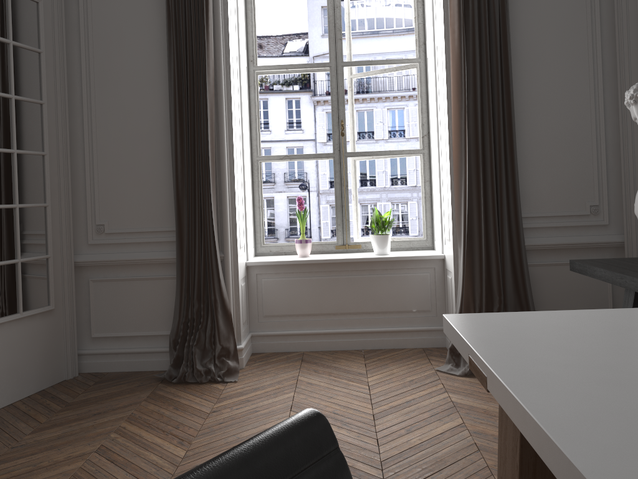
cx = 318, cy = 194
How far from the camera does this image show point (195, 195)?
3.76 meters

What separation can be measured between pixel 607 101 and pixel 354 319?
2335mm

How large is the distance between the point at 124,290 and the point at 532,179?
2.91m

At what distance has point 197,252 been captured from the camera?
3711 millimetres

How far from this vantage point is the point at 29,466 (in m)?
2.47

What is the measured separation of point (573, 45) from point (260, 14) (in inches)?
180

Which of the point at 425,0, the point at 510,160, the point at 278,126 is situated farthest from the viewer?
the point at 278,126

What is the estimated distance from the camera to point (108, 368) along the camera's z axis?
12.5 feet

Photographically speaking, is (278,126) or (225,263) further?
(278,126)

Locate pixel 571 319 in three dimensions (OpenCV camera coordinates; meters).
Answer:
(0.77, 0.38, 1.67)

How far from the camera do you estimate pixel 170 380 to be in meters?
3.52

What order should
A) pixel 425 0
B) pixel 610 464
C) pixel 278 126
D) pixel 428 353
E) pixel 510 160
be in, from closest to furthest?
1. pixel 610 464
2. pixel 510 160
3. pixel 428 353
4. pixel 425 0
5. pixel 278 126

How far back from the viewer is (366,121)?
732 cm

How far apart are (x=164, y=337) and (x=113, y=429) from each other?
40.2 inches

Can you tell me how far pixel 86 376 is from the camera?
3739mm

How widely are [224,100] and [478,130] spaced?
1716 mm

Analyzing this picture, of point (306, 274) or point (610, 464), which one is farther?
point (306, 274)

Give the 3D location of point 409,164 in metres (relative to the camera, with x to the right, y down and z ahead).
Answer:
(1.19, -0.40, 7.27)

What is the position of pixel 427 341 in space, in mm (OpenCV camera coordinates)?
(809, 1090, 4097)

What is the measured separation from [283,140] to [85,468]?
529 centimetres

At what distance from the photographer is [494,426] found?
2682 millimetres

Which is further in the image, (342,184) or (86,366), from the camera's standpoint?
(342,184)

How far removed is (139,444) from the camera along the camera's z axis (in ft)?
8.68
